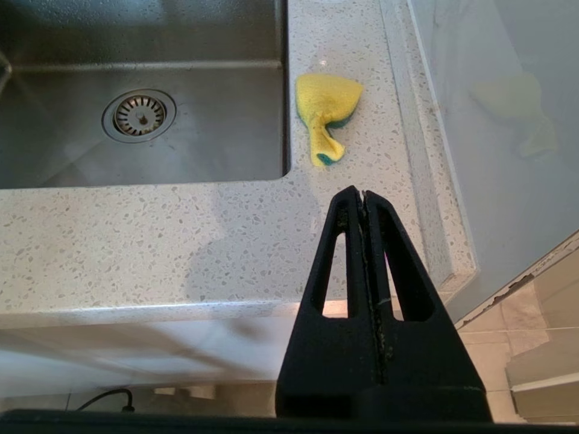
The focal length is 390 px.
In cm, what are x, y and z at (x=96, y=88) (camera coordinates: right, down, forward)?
(-31.8, -21.3, 67.6)

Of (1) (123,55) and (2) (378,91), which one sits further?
(1) (123,55)

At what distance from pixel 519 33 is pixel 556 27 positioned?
3.3 centimetres

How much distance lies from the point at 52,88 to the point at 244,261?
1.885 ft

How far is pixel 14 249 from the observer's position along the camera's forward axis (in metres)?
0.327

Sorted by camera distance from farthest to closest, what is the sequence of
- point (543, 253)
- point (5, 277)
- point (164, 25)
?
point (164, 25)
point (5, 277)
point (543, 253)

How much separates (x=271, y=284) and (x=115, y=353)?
8.97 inches

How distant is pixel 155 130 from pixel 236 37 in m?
0.195

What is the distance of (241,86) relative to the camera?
660mm

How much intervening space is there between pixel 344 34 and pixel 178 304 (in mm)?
307

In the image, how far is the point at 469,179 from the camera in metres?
0.272

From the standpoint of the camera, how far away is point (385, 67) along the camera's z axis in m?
0.382

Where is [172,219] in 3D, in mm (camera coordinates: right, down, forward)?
(-95, 2, 328)

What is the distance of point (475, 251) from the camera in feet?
0.870

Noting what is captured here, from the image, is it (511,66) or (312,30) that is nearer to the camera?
(511,66)

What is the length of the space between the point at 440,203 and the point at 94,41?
60.1 centimetres

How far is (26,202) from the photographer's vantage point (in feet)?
1.134

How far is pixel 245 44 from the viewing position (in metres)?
0.637

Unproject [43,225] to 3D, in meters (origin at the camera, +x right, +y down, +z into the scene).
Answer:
(-0.199, 0.007, 0.335)

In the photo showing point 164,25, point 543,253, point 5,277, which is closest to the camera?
point 543,253

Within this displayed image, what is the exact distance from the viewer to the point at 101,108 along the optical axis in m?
0.660

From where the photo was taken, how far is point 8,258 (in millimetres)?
324

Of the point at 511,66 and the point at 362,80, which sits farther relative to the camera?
the point at 362,80
